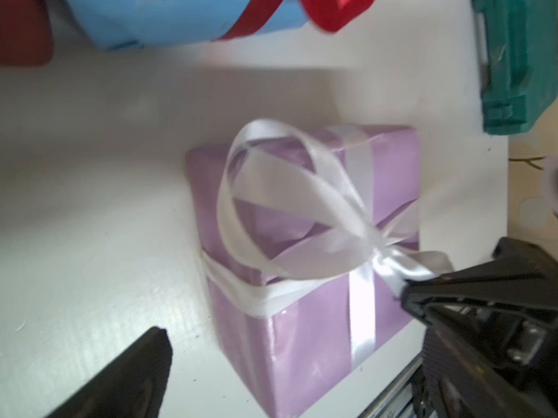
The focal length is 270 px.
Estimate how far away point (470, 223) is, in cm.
41.8
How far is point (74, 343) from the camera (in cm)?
14.2
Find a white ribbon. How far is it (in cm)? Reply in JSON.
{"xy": [326, 195], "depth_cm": 12.6}
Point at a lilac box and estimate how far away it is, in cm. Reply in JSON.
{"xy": [288, 353], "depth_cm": 13.0}
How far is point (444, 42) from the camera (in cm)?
33.5
